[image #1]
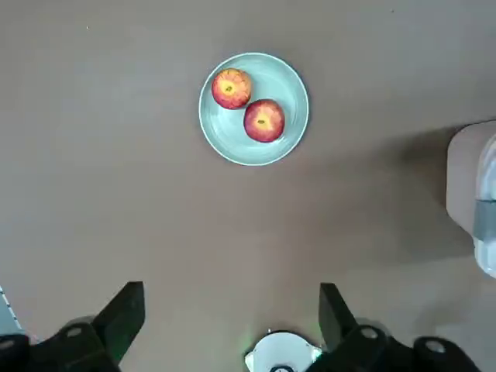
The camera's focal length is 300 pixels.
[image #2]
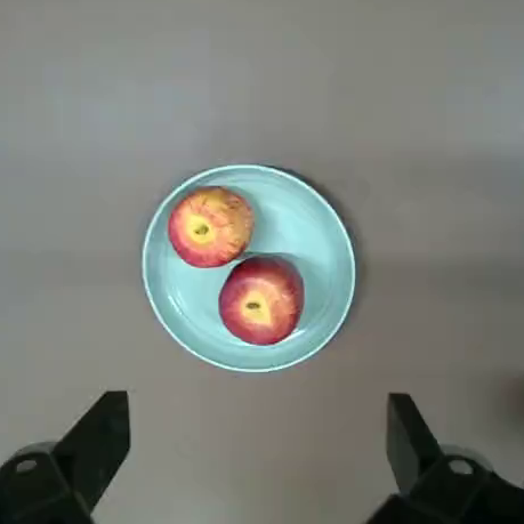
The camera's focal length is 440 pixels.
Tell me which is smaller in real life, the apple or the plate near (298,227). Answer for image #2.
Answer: apple
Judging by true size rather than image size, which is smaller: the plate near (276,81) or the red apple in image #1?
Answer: red apple
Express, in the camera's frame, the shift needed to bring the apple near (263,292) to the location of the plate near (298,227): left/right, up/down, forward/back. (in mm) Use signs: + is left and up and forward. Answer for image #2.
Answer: [-31, 57, 45]
